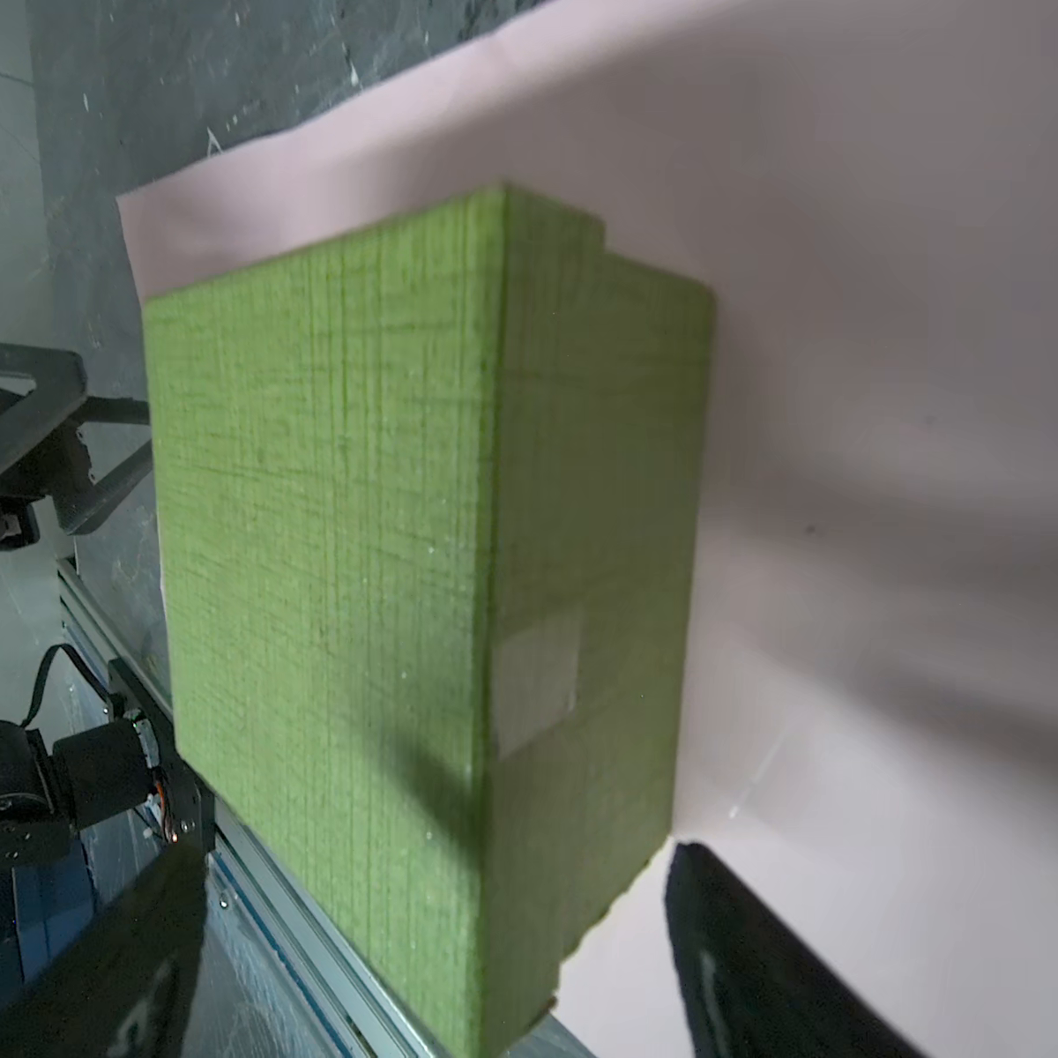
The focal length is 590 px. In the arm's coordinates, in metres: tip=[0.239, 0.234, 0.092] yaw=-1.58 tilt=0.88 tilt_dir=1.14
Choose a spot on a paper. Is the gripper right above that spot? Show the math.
Paper: at (990, 207)
Where the gripper would land: (456, 853)
Offset right in the picture ≈ 0.050 m
Offset up in the picture ≈ 0.097 m
Picture right, in the arm's axes = (cos(yaw), sin(yaw)) = (cos(-1.58), sin(-1.58)) = (-0.009, -1.000)
Picture up, in the arm's axes = (-sin(yaw), cos(yaw)) = (1.000, -0.009)
Move = offset right × picture right + offset up × picture up = 0.050 × (-0.009, -1.000) + 0.097 × (1.000, -0.009) = (0.097, -0.051) m
Goal = tip + move = (0.239, 0.234) + (0.097, -0.051) = (0.336, 0.183) m
Distance to move = √(0.097² + (-0.051)²) = 0.110 m
Lined up (within 0.02 m)? 0.110 ≥ 0.02, so no
